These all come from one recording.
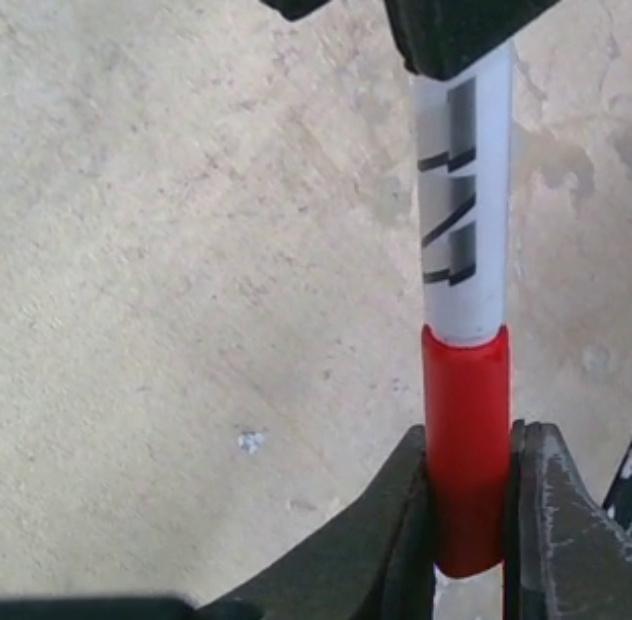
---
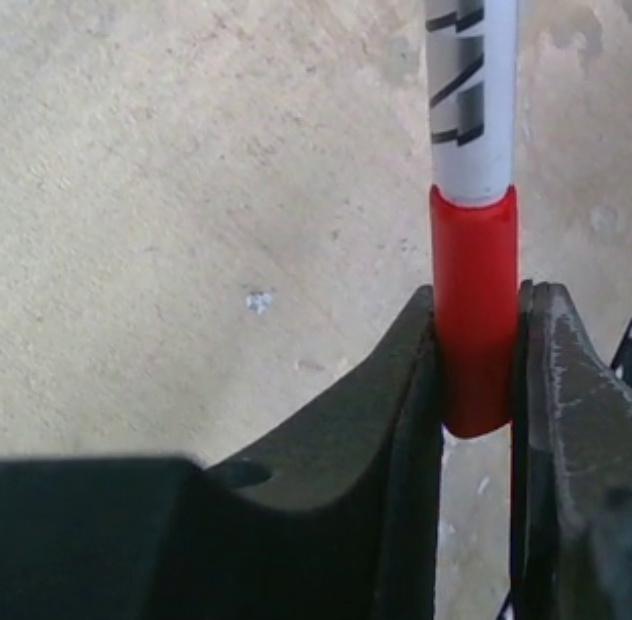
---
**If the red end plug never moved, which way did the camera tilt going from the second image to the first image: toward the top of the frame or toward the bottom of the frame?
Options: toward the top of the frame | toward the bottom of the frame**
toward the top of the frame

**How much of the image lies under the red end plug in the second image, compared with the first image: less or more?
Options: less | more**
more

